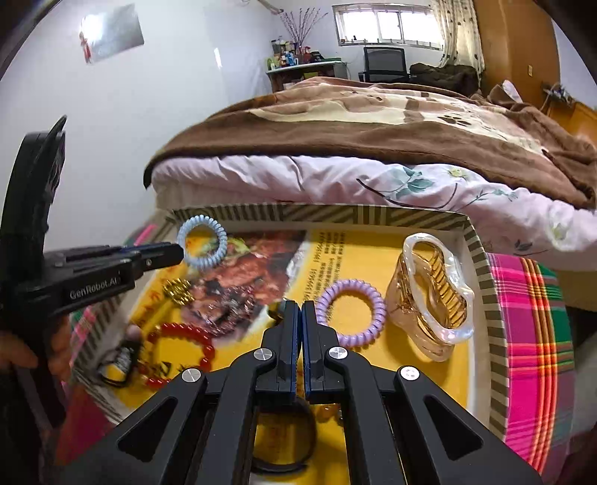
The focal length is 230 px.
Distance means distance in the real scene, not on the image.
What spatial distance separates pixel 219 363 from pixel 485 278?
203mm

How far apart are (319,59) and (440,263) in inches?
103.31

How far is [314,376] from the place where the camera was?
0.071 meters

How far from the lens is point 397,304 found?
0.139 metres

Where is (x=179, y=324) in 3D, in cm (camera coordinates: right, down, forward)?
(-9.9, 6.2, 16.8)

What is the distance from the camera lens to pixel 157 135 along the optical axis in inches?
43.73

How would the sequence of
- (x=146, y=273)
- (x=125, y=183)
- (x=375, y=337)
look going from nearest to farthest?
(x=375, y=337), (x=146, y=273), (x=125, y=183)

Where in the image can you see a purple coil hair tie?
[350,313]

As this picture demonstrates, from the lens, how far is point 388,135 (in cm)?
49.9

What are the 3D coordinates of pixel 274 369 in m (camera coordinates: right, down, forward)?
(-0.008, 0.043, 0.076)

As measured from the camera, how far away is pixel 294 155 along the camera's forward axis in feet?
1.628

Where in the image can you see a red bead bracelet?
[183, 351]

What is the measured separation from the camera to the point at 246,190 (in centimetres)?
51.6

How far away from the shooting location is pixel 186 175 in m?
0.554

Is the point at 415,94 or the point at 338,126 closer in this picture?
the point at 338,126

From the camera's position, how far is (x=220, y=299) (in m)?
0.188

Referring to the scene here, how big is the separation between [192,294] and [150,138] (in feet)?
4.558

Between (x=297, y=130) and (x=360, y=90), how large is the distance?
0.686 metres

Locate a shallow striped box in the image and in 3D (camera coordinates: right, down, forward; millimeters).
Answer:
(481, 260), at (139, 8, 132)

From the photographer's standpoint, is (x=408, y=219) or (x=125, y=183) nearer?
(x=408, y=219)

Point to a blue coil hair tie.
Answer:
[201, 242]
